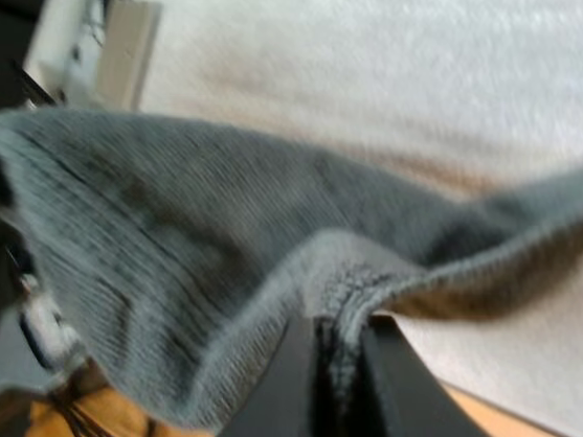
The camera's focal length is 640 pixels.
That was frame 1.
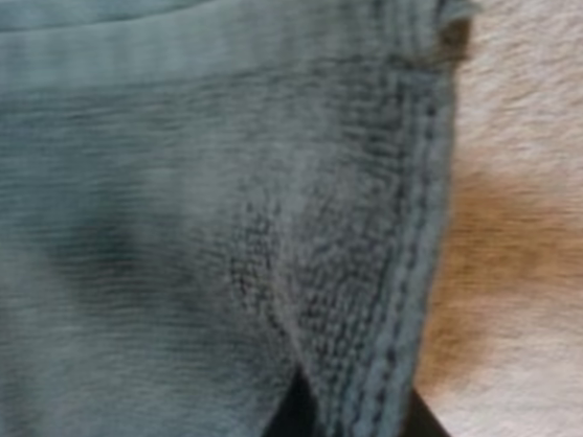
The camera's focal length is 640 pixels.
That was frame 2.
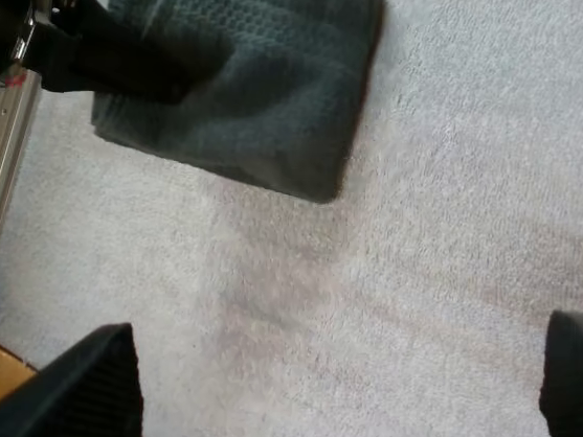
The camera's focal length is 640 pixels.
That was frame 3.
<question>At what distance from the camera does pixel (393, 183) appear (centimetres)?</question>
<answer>38.2</answer>
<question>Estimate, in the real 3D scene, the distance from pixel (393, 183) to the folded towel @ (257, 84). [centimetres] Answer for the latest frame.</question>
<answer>10.3</answer>
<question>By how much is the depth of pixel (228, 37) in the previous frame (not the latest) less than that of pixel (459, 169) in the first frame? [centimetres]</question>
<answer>31.9</answer>
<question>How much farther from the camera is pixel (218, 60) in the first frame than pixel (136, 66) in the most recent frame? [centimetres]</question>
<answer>30.4</answer>
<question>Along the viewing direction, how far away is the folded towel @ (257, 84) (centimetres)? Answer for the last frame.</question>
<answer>34.4</answer>
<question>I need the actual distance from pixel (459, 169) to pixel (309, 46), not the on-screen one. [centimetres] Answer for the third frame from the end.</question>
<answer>18.4</answer>
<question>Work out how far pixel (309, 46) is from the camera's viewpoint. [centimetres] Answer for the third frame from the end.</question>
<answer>55.5</answer>
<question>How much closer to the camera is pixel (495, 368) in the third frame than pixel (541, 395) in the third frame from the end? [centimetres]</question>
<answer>7.0</answer>
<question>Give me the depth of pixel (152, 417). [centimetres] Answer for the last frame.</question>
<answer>45.7</answer>
